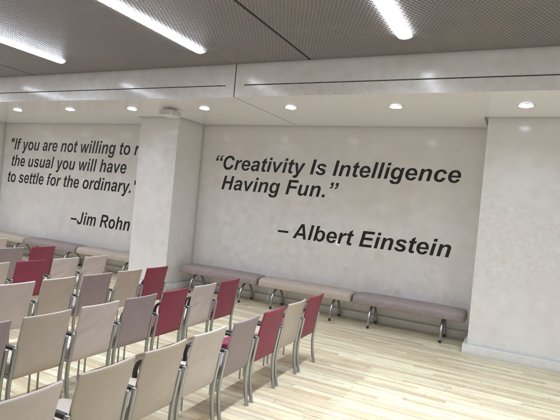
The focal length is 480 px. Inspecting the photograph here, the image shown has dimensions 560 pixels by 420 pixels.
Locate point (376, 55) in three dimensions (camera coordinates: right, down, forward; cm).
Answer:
(126, -203, 635)

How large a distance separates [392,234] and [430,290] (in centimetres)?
113

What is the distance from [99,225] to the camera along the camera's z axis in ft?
38.7

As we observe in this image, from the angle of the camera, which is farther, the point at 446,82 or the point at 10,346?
the point at 446,82

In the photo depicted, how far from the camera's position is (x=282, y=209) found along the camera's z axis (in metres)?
9.59

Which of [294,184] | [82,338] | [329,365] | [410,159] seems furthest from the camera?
[294,184]

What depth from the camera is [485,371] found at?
21.0ft

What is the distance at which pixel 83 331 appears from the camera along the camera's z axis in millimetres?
4337

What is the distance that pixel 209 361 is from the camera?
3.95 meters

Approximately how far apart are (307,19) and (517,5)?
2085 mm

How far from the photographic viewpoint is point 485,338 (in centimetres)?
710

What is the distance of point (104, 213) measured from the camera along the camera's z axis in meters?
11.7

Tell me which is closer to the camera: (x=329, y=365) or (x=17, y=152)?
(x=329, y=365)

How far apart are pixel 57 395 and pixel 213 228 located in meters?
7.73

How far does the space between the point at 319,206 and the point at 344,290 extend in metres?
1.69

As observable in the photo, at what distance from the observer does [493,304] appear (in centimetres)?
706

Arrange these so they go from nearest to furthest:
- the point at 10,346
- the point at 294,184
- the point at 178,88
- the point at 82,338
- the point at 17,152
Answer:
the point at 10,346
the point at 82,338
the point at 178,88
the point at 294,184
the point at 17,152

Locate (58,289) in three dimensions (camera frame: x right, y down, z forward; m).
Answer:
(-2.50, 0.89, 5.48)

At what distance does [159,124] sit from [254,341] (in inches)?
257

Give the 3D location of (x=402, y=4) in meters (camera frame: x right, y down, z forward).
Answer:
(1.19, -2.02, 4.74)

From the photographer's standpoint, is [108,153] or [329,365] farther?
[108,153]

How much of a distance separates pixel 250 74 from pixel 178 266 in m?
4.61

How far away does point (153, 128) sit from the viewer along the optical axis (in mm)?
10015
